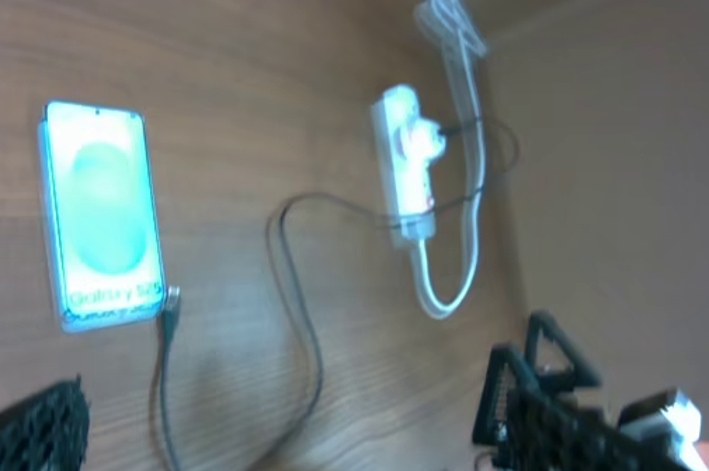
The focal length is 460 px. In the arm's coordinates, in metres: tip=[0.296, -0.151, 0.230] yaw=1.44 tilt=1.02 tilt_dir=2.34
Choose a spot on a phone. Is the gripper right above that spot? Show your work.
Phone: pixel (101, 231)
Where the gripper would land: (2, 381)
Offset right in the image ~ 0.040 m
Offset up in the image ~ 0.099 m
Image right, in the arm's axes = (cos(yaw), sin(yaw)) = (cos(1.44), sin(1.44)) = (0.130, 0.991)
Image up, in the arm's axes = (-sin(yaw), cos(yaw)) = (-0.991, 0.130)
Move = offset right * image right + offset up * image up = 0.040 * (0.130, 0.991) + 0.099 * (-0.991, 0.130) = (-0.093, 0.053) m
New position = tip + move = (0.296, -0.151) + (-0.093, 0.053) = (0.203, -0.098) m
Distance to move = sqrt((-0.093)**2 + 0.053**2) = 0.107 m
Lined up (within 0.02 m)? 0.107 >= 0.02, so no
